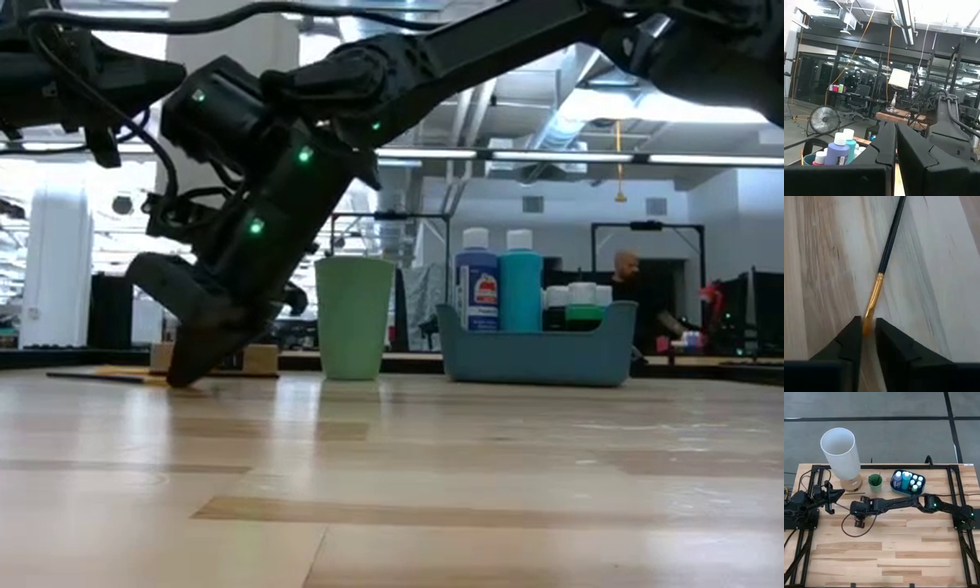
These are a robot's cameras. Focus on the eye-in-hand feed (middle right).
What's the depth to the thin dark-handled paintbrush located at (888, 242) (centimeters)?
10.8 centimeters
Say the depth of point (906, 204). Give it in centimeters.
11.9 centimeters
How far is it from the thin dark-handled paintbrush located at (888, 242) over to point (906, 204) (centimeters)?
3.2 centimeters
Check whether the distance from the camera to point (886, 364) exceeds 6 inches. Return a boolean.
False
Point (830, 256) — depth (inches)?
3.9 inches
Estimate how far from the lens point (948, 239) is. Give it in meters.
0.120 meters
